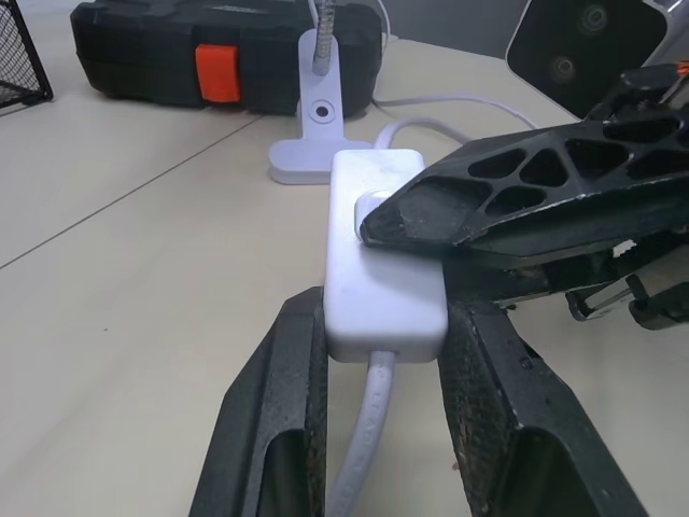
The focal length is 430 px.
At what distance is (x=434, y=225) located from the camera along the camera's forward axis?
0.087 m

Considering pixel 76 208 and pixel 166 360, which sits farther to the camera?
pixel 76 208

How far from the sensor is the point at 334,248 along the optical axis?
87mm

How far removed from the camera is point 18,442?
0.146 meters

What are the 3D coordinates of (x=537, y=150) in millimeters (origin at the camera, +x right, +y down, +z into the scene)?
(37, -21, 81)

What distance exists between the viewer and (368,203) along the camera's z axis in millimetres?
89

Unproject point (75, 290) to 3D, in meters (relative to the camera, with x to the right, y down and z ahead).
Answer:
(-0.127, 0.014, 0.199)

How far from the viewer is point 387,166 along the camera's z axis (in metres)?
0.096

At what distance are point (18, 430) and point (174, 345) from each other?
0.059m

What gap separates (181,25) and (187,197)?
150 mm

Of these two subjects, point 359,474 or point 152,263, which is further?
point 152,263

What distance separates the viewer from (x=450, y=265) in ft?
0.298

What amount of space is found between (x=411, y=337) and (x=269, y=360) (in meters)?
0.026

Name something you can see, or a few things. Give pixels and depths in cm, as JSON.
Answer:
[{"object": "switch", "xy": [382, 253], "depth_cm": 8.3}]

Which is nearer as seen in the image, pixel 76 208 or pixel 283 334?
pixel 283 334

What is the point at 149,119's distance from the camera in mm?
337

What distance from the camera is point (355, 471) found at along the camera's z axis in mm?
76

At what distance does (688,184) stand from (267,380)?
7.9 centimetres
